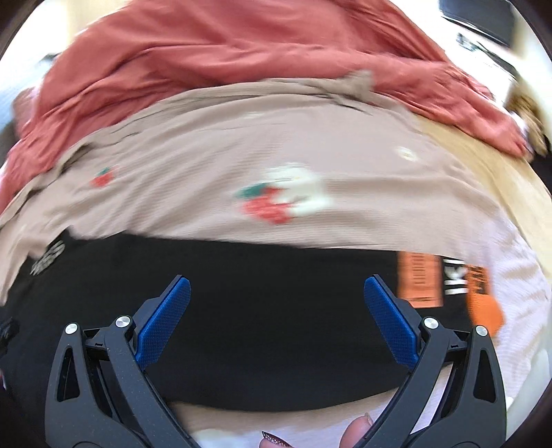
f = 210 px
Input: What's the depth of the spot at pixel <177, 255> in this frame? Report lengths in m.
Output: 0.192
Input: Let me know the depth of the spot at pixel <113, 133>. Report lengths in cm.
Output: 33.3
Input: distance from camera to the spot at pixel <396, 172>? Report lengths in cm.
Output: 25.4
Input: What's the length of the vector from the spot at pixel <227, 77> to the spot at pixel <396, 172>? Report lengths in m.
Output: 0.367
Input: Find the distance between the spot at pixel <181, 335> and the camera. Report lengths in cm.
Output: 14.3
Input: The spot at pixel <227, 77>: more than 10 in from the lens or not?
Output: yes
